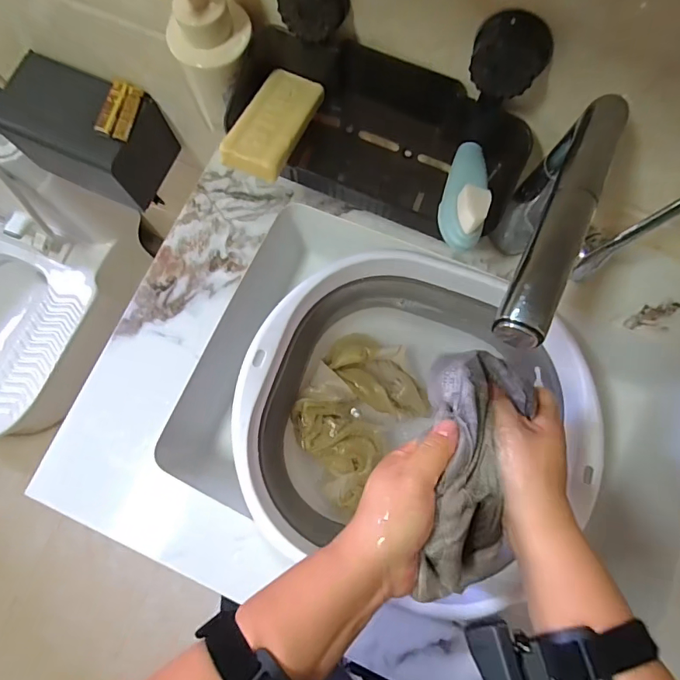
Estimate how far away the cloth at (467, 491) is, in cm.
34.8
